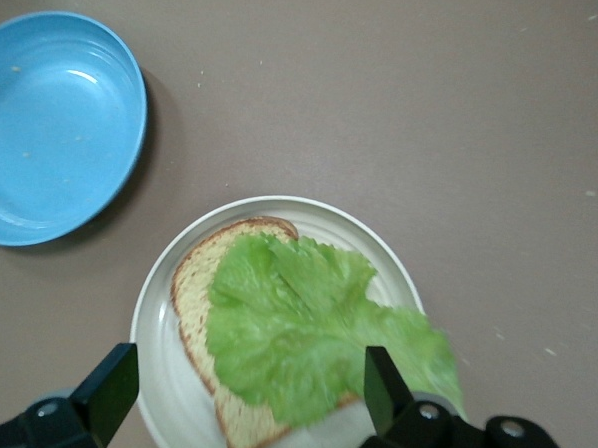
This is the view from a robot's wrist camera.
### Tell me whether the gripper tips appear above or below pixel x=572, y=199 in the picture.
Below.

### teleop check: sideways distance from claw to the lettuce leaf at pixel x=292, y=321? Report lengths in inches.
0.8 inches to the right.

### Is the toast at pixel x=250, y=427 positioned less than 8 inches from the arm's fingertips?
Yes.

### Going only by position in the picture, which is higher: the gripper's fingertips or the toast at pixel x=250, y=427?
The gripper's fingertips.

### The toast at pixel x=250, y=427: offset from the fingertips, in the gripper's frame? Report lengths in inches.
0.3 inches to the left, 3.5 inches down, 3.0 inches forward.

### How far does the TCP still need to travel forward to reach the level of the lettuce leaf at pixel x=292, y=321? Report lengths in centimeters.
8.1 centimeters.

